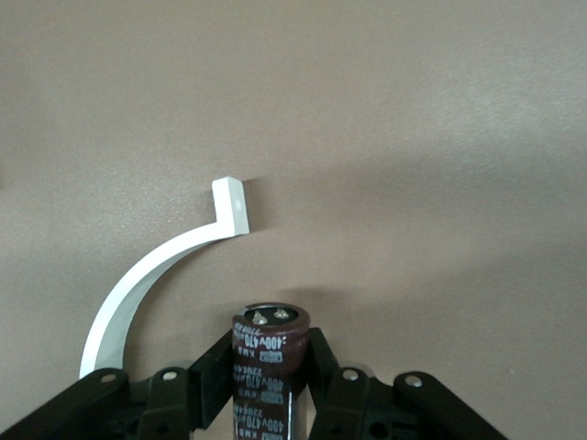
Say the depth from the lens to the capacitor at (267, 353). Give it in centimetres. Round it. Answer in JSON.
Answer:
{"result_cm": 12}
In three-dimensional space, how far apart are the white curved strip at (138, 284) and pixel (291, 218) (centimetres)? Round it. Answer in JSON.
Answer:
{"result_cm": 7}
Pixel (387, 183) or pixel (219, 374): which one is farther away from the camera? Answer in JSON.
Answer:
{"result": "pixel (387, 183)"}
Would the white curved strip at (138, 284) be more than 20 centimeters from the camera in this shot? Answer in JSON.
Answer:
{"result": false}
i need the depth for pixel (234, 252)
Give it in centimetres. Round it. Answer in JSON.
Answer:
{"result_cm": 17}
